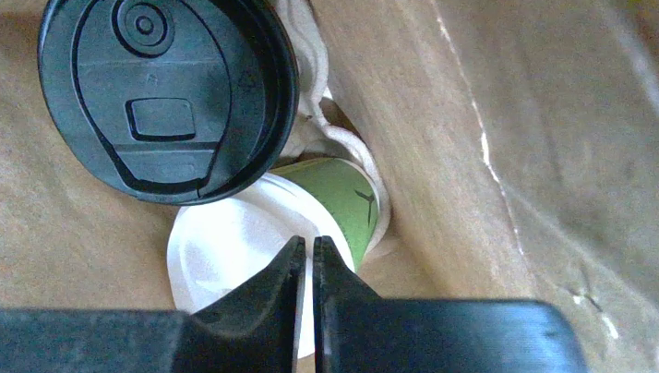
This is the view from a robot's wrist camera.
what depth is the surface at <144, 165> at Looks like 16.4 centimeters.
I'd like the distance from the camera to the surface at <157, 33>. That's 14.6 centimeters.
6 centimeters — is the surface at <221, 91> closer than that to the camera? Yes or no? no
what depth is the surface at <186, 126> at Roughly 16.1 centimeters.
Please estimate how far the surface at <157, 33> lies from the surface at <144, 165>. Close to 5.2 centimeters.
